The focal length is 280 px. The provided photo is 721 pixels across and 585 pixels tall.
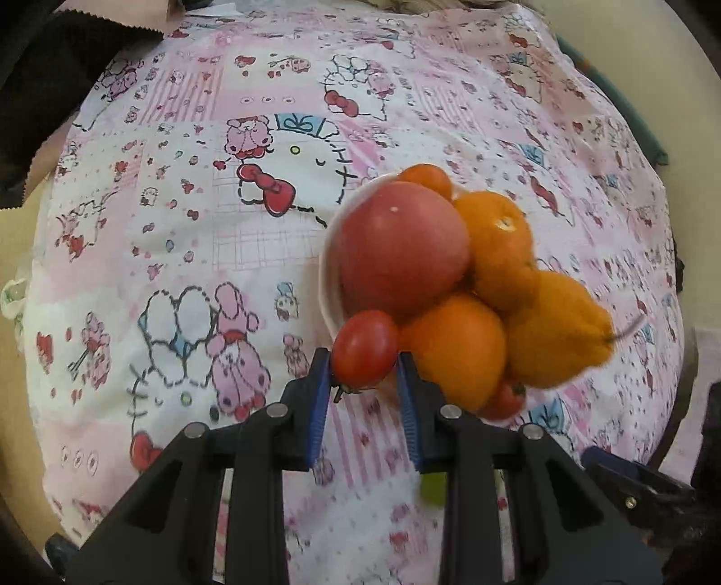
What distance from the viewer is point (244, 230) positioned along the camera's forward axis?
179 mm

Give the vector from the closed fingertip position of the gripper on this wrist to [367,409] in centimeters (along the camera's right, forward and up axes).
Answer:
(0.3, 3.5, -4.3)

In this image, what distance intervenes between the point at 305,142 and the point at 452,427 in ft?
0.795

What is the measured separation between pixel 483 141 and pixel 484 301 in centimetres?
26.6

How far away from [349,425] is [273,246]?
12.8 centimetres

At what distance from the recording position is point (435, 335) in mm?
134

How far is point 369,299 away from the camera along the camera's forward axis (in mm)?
146

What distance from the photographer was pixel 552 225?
0.931ft

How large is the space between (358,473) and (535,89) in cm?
74.1

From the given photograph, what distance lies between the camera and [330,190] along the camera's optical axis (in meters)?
0.213

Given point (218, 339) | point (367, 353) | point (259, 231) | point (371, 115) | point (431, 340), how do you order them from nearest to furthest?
point (367, 353) → point (431, 340) → point (218, 339) → point (259, 231) → point (371, 115)

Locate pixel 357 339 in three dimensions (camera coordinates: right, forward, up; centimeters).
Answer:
(-0.2, 10.7, -2.0)

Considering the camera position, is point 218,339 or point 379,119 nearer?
point 218,339

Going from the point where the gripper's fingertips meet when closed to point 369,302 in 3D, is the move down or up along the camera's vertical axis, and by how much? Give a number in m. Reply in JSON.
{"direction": "up", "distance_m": 0.027}

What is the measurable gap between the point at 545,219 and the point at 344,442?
12.81 inches

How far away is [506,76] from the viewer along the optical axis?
1.406 feet

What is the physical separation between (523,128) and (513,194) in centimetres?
19.4

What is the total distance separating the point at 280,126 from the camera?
0.222m

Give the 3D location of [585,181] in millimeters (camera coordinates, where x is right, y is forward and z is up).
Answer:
(430, 377, 207)

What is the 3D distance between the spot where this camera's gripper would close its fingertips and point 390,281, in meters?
0.041

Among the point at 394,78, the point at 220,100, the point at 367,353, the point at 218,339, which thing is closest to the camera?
the point at 367,353

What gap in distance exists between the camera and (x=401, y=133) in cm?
26.9

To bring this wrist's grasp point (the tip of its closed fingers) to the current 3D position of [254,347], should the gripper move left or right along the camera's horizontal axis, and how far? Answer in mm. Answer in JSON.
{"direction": "left", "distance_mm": 67}

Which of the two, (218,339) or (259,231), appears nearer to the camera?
(218,339)

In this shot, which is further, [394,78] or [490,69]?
[490,69]

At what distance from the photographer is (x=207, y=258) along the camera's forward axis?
16.5 cm

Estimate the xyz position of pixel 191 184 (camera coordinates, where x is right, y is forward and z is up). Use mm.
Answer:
(-130, 171, 79)
